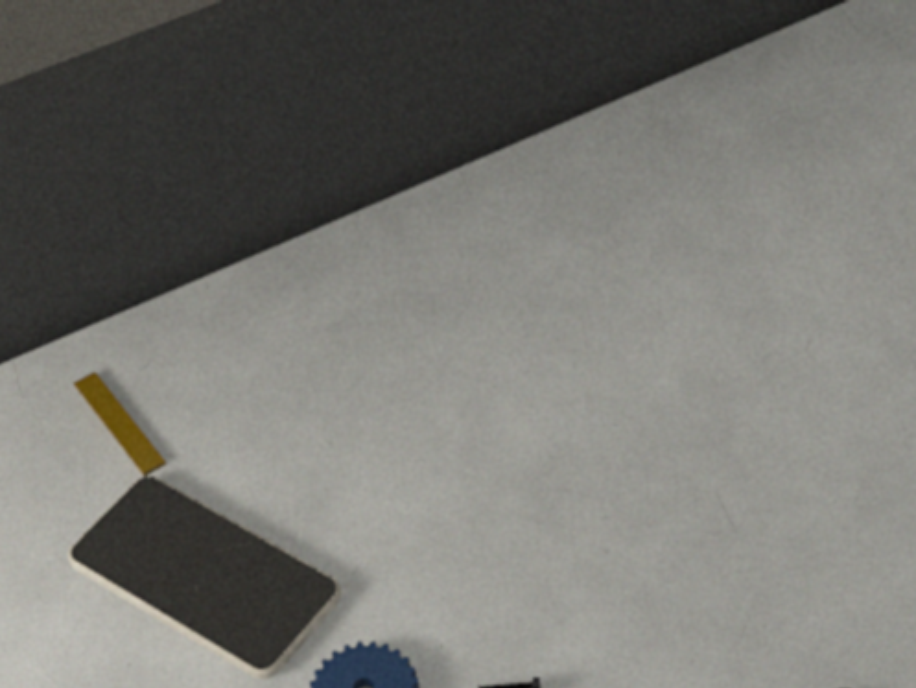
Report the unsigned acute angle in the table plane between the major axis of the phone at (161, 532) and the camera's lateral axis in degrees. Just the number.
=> 36
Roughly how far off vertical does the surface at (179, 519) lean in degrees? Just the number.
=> 90
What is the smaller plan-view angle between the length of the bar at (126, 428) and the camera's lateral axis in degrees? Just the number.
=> 56
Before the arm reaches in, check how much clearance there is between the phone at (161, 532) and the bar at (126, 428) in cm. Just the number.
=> 0.4
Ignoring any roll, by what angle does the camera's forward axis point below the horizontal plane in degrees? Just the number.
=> 50
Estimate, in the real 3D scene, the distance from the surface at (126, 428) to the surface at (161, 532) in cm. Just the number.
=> 8.1
